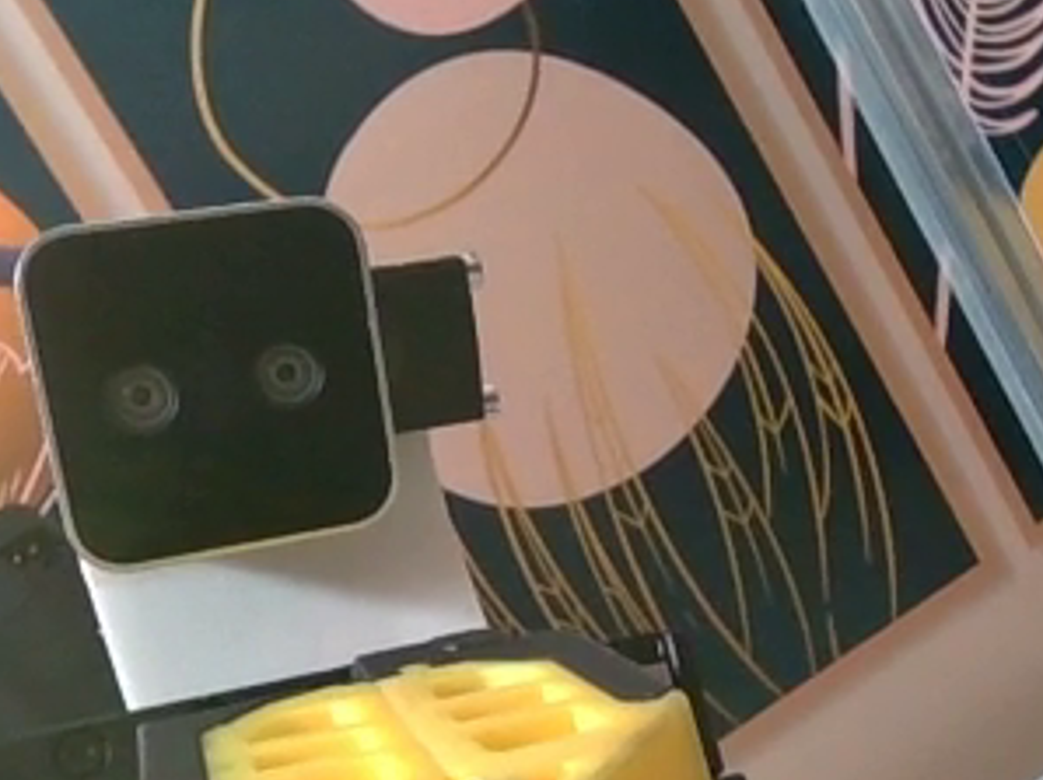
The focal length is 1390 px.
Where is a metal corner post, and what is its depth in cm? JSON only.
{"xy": [943, 169], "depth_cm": 80.5}
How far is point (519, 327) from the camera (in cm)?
77.9
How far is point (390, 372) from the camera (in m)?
0.18
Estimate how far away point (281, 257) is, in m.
0.17
